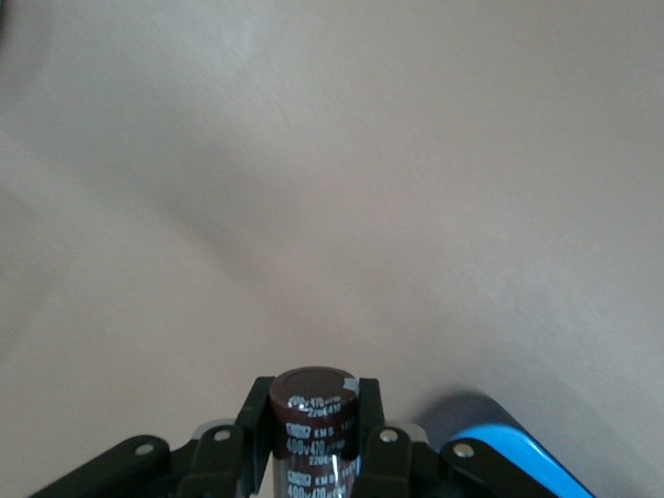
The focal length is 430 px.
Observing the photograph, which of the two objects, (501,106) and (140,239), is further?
(140,239)

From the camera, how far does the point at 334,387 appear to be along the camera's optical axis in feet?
0.455

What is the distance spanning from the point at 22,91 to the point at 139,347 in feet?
0.644

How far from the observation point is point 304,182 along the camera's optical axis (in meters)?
0.296

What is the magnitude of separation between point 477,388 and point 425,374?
0.132 ft

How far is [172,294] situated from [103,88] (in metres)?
0.149

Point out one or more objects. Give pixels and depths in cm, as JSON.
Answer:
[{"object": "electrolytic capacitor", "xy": [313, 427], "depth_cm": 12.6}]

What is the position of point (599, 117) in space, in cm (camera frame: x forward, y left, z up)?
(27.5, -17.5, 8.6)

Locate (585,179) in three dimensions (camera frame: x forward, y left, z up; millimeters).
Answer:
(282, -170, 47)

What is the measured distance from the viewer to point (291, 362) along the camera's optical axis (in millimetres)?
320

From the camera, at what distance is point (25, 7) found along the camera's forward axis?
28.8 centimetres

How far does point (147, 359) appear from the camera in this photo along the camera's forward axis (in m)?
0.327

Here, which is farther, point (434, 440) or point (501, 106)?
point (434, 440)

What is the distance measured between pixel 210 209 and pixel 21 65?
157 millimetres

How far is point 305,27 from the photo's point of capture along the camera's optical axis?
27.8cm

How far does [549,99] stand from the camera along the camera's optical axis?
275 millimetres

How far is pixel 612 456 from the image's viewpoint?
1.039 ft
